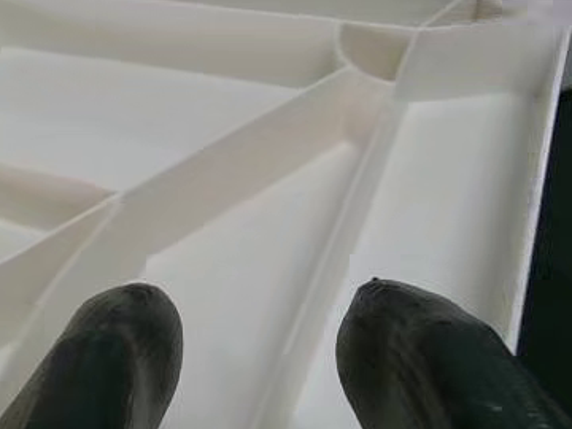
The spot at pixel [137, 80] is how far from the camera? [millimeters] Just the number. 258
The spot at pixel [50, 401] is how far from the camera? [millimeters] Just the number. 62
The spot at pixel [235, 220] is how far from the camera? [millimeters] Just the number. 217
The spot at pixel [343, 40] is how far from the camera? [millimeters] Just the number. 228
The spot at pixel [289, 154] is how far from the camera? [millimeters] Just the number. 227
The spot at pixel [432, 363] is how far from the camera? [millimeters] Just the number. 72
